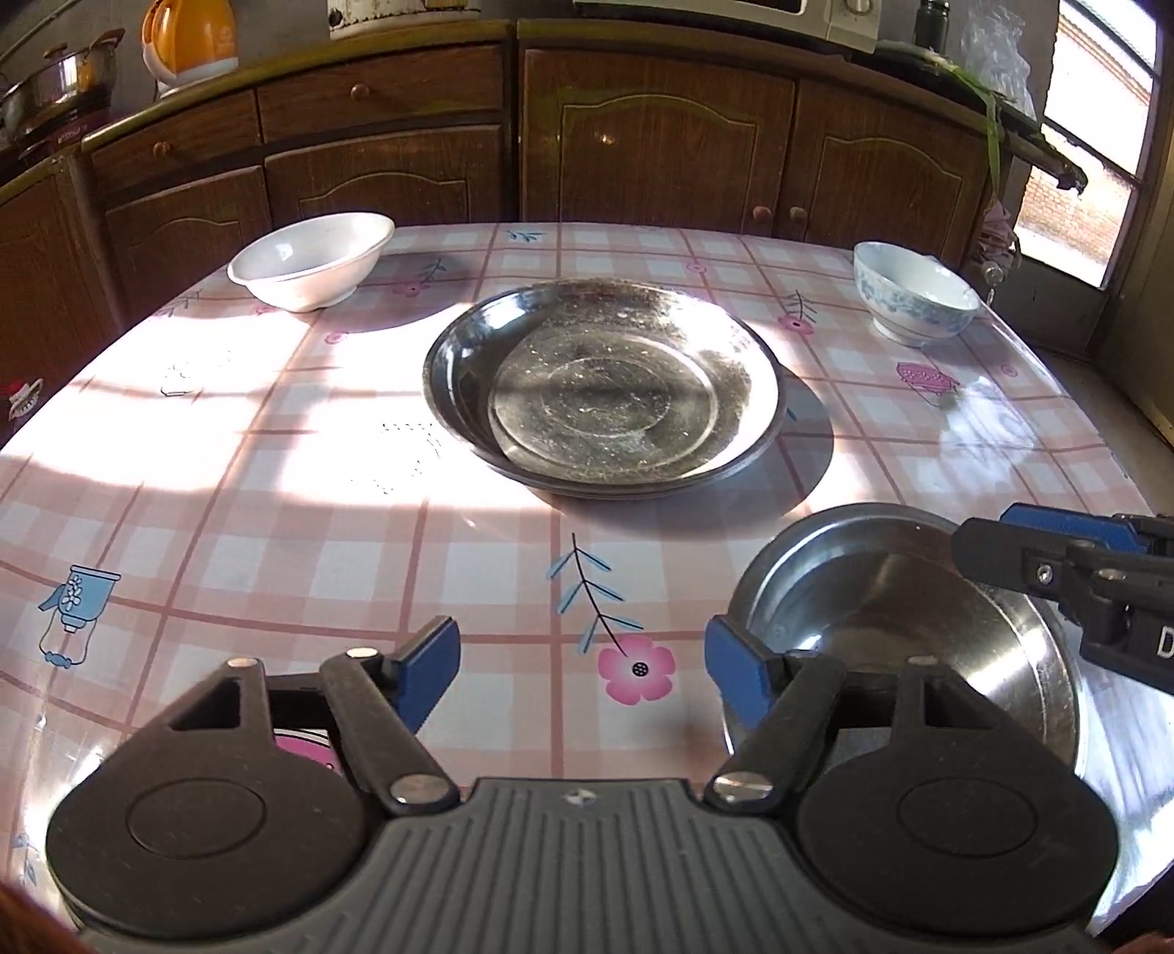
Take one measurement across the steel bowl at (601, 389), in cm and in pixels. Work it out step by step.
Actual size ~ 20.9 cm
Edges: (423, 389), (784, 389)
Size in the image = 784 - 423 = 361 px
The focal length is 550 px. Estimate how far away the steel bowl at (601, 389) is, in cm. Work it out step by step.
Depth = focal length * actual size / size in the image = 550 * 20.9 / 361 = 31.8 cm
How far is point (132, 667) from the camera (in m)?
0.193
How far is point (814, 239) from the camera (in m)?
0.731
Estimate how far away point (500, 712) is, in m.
0.205
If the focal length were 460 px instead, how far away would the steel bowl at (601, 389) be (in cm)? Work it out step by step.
Depth = focal length * actual size / size in the image = 460 * 20.9 / 361 = 26.6 cm
